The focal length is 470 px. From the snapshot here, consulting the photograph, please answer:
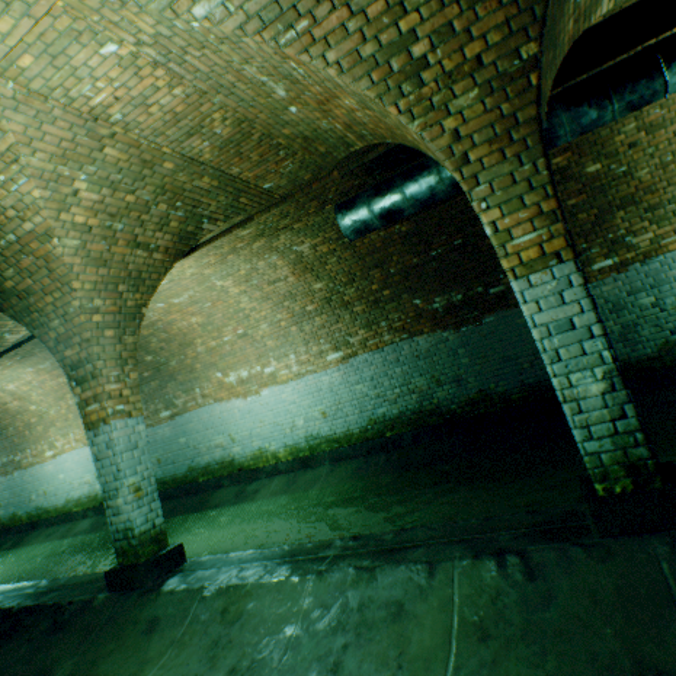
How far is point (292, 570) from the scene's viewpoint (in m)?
4.33

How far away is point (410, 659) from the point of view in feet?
10.1

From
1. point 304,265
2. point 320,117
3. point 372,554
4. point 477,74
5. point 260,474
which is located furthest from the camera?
point 260,474

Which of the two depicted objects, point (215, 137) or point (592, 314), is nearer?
point (592, 314)

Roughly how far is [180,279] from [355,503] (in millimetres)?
5176

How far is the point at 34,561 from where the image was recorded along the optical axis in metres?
11.5

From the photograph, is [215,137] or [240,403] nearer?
[215,137]

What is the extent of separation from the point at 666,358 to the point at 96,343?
8.03 m

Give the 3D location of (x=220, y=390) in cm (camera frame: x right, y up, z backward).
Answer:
(-280, -120, -1092)

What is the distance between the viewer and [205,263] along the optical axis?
8.37 m

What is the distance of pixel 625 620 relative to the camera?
276cm

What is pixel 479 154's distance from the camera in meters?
3.40

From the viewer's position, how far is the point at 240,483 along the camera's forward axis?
34.9 ft

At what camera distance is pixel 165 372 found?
11440 mm

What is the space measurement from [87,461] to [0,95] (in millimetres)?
11966

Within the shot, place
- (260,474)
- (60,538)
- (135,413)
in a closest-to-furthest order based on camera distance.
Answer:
1. (135,413)
2. (260,474)
3. (60,538)

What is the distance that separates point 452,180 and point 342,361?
181 inches

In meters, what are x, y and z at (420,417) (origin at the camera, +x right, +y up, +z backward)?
(1.53, -1.47, -8.97)

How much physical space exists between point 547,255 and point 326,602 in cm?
312

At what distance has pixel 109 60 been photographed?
11.2ft

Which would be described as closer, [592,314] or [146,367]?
[592,314]

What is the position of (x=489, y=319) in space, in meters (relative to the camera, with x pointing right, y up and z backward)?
(2.64, 0.36, -8.34)

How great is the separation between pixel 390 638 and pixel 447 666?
466mm
